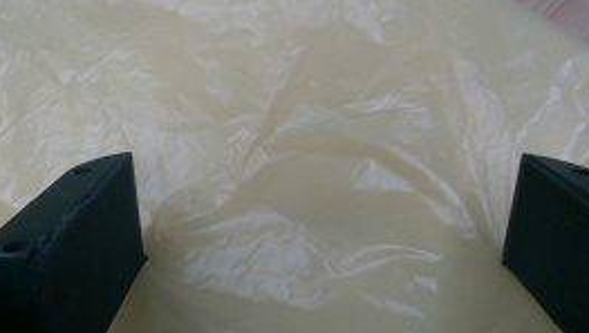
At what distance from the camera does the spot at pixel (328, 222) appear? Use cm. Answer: 11 cm
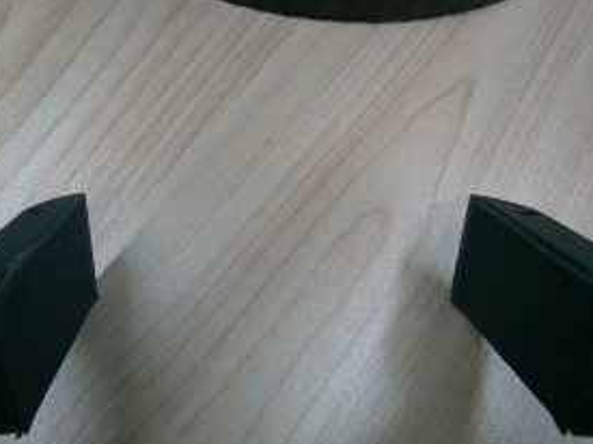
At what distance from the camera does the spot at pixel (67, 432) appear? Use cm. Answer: 9 cm
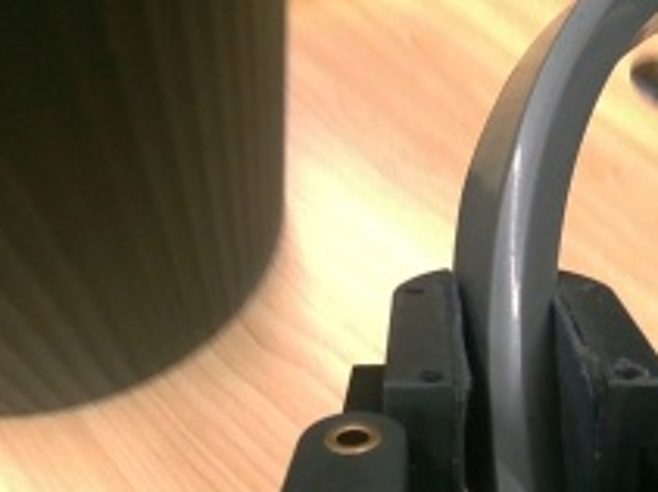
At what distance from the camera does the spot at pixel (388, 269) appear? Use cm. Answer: 31 cm
